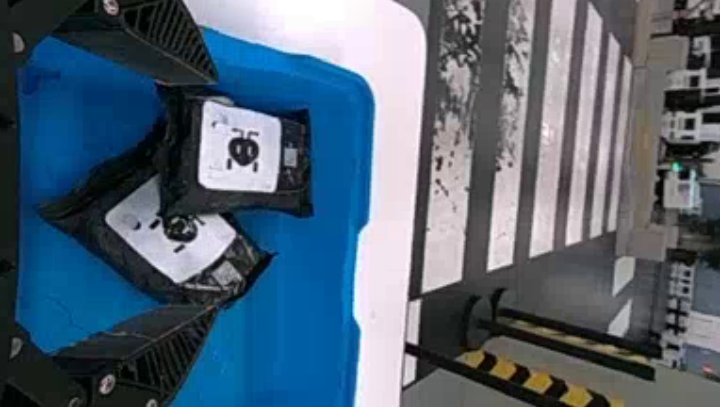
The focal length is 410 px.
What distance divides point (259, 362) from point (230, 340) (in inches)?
1.45

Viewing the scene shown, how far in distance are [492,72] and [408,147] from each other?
208.8cm

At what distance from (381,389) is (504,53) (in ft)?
7.802

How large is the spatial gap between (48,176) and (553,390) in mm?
2459

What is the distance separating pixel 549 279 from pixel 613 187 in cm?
249.4

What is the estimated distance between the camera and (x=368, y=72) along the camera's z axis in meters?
0.428

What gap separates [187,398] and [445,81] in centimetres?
188.6

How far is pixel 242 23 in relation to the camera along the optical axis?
31.7 cm

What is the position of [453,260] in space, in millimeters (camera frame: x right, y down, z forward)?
(502, 309, 2199)

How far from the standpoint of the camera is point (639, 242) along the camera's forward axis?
6038 millimetres

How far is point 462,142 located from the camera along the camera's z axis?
7.011ft

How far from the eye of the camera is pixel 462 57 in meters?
2.052

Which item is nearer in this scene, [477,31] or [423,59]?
[423,59]

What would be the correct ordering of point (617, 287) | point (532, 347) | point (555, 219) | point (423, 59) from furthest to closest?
point (617, 287)
point (555, 219)
point (532, 347)
point (423, 59)

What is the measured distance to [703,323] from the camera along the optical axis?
9076 mm

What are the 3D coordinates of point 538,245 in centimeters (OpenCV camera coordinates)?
(140.3, 33.4, 320.2)

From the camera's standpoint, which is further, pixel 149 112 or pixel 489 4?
pixel 489 4

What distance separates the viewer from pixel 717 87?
24.087 ft

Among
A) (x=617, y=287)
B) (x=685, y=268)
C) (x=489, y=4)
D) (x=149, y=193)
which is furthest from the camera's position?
(x=685, y=268)

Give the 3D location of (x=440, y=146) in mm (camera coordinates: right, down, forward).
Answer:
(389, -280, 1974)

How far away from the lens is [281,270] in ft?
1.179

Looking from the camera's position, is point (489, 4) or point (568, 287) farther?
point (568, 287)

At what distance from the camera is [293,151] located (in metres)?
0.314
